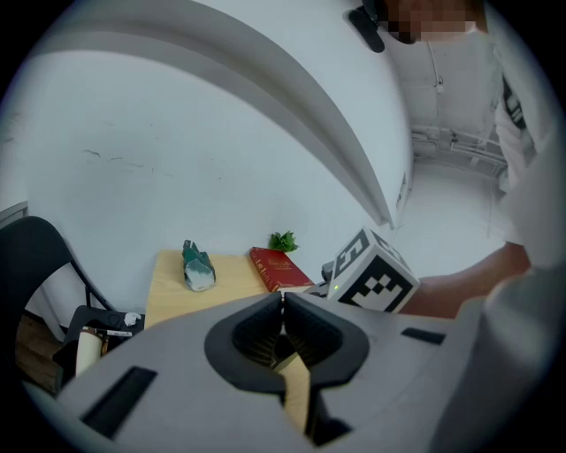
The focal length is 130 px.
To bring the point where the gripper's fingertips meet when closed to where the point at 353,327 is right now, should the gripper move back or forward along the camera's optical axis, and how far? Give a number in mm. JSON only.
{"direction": "back", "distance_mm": 60}

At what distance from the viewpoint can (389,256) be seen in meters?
0.094

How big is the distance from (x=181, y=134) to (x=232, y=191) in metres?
0.267

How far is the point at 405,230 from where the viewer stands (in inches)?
81.62

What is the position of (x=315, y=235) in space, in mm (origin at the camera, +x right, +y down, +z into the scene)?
(219, 65, 895)

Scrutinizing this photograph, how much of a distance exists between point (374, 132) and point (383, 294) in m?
1.023

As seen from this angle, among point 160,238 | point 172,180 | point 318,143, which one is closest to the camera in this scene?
point 172,180

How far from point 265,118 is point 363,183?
995 mm

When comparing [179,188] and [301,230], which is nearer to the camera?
[179,188]

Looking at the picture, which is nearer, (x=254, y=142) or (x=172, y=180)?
(x=172, y=180)

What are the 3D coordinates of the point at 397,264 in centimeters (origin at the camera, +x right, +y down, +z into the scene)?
(9.8, 3.3, 9.2)

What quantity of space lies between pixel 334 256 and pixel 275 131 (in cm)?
110.7

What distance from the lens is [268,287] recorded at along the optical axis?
429mm

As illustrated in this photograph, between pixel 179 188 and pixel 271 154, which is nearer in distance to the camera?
pixel 179 188

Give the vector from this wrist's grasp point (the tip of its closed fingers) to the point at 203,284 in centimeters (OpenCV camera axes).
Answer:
(-21.5, 9.9, 19.2)

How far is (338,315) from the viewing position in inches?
2.52

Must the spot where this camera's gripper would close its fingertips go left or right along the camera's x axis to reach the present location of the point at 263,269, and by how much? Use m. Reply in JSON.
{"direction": "left", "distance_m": 0.081}

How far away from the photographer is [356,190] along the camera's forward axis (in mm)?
1046

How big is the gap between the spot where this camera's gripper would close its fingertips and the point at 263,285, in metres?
0.387

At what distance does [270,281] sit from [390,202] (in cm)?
165.5

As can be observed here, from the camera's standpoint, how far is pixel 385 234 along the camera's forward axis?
2.058m

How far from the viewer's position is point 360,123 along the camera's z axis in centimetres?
54.8

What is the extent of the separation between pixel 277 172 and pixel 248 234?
308 millimetres

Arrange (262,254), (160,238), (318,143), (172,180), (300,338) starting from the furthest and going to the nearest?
(318,143) > (262,254) > (160,238) > (172,180) > (300,338)

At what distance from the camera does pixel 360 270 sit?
0.101 m

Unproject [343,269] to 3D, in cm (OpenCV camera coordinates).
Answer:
(6.1, 4.4, 12.5)

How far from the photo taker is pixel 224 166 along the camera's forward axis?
43.7cm
